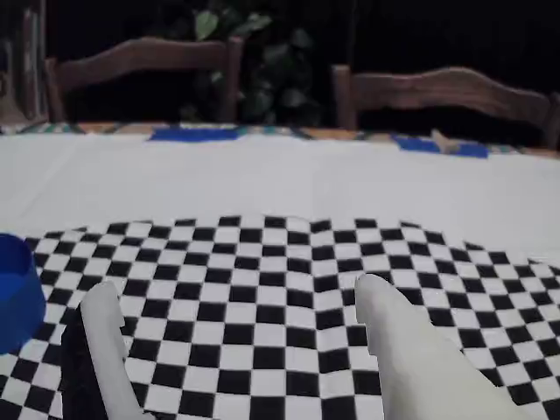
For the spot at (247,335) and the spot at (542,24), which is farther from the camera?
The spot at (542,24)
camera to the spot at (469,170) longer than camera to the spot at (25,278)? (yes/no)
Yes
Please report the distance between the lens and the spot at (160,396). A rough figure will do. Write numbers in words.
Two hundred forty-two millimetres
